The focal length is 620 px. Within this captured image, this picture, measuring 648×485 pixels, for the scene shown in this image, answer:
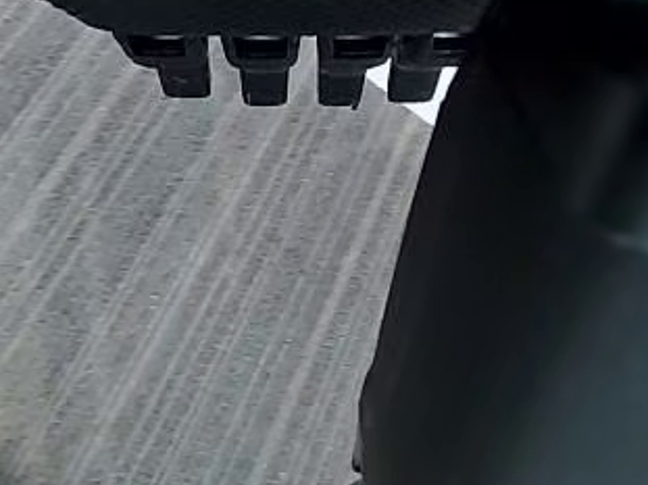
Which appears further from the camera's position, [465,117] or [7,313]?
[7,313]

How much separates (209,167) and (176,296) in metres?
0.145

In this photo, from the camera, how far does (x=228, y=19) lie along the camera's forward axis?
0.255ft

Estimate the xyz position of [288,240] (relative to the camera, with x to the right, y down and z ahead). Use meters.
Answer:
(-0.038, -0.005, 0.701)

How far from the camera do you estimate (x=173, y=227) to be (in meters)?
0.645

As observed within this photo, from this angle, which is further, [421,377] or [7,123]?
[7,123]

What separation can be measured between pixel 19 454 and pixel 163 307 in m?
0.177

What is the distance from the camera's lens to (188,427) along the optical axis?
2.019ft

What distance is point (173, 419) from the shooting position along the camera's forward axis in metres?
0.610

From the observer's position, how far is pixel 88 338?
1.936 feet

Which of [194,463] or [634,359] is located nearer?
[634,359]

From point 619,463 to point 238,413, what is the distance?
0.618 m

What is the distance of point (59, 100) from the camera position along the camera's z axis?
0.624 meters

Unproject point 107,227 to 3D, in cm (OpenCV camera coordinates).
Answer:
(-21.4, -1.6, 61.6)

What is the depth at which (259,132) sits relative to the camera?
28.03 inches

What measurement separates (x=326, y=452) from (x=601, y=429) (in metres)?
0.656

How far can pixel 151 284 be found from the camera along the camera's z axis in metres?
0.624

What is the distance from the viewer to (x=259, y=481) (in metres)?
0.635

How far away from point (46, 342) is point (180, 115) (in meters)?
0.270

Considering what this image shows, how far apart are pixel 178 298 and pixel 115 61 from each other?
0.264 meters

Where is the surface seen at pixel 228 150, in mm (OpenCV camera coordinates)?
(-105, -104, 690)
